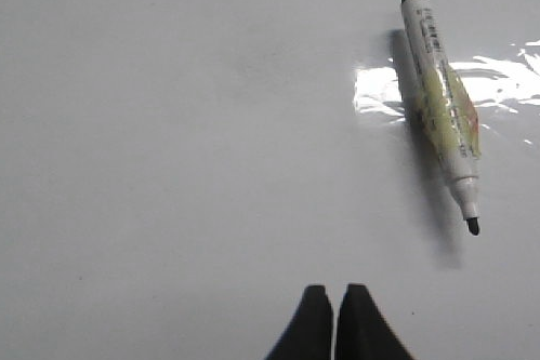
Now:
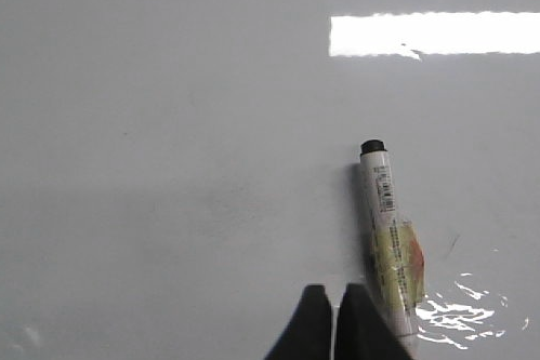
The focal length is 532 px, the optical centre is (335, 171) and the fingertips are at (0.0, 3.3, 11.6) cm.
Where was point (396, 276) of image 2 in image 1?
[448, 116]
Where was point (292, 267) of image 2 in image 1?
[332, 127]
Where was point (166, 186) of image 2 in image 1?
[192, 53]
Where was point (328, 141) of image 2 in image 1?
[365, 7]
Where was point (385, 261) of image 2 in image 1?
[435, 104]
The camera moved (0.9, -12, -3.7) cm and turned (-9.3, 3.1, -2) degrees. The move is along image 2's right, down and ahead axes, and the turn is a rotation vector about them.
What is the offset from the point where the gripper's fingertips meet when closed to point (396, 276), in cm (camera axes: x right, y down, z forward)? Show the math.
Same point in image 1: (448, 116)
Lens distortion: small
Without the rotation = (448, 116) rotated by (9.3, -3.1, 2) degrees = (424, 31)
Parallax in y = 31 − 276 = -245 px
Pixels from centre = 31 − 171 = -140 px
Depth = (focal length × move down − pixels from centre × move ahead) / parallax = (532 × (-12) − (-140) × (-3.7)) / (-245) = (-6384 − 518) / (-245) = -6902 / (-245) = 28.2 cm
Right of the camera = (x − centre x) × depth / focal length = (396 − 335) × 28.2 / 532 = 3.2 cm
Down from the camera = (y − centre y) × depth / focal length = (276 − 171) × 28.2 / 532 = 5.6 cm
Offset = (right, down, depth) − fingertips = (3.2, 5.6, 28.2) − (0.0, 3.3, 11.6) = (3.2, 2.3, 16.6) cm
Between the fingers? no
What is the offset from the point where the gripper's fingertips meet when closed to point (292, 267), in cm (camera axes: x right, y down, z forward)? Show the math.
Same point in image 1: (332, 127)
Lens distortion: small
Without the rotation = (332, 127) rotated by (9.3, -3.1, 2) degrees = (306, 37)
Parallax in y = 37 − 267 = -230 px
Pixels from centre = 37 − 171 = -134 px
Depth = (focal length × move down − pixels from centre × move ahead) / parallax = (532 × (-12) − (-134) × (-3.7)) / (-230) = (-6384 − 495.8) / (-230) = -6879.8 / (-230) = 29.9 cm
Right of the camera = (x − centre x) × depth / focal length = (292 − 335) × 29.9 / 532 = -2.4 cm
Down from the camera = (y − centre y) × depth / focal length = (267 − 171) × 29.9 / 532 = 5.4 cm
Offset = (right, down, depth) − fingertips = (-2.4, 5.4, 29.9) − (0.0, 3.3, 11.6) = (-2.4, 2.1, 18.3) cm
Between the fingers? no
